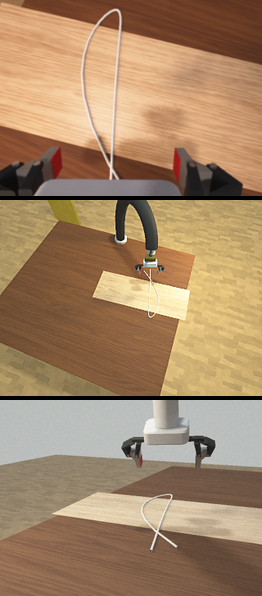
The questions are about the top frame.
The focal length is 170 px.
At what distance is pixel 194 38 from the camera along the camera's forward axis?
296 millimetres

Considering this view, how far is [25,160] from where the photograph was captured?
10.46 inches

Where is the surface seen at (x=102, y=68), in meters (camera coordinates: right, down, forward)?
(-0.047, -0.049, 0.286)

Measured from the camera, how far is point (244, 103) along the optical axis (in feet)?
0.927

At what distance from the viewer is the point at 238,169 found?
270 mm

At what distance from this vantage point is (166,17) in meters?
0.300

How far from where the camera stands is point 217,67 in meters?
0.289

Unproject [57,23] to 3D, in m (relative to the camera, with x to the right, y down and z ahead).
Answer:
(-0.128, -0.129, 0.294)

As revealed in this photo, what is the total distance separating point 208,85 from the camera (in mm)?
285

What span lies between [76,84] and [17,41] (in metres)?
0.125

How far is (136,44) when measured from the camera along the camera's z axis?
29.2cm

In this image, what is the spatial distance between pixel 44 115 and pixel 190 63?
0.832 feet

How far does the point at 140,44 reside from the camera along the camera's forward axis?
0.292 m

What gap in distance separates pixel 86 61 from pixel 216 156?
0.259 m

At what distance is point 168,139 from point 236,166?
112mm

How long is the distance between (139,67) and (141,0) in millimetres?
124

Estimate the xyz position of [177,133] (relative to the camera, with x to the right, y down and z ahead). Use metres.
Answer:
(0.073, 0.056, 0.275)
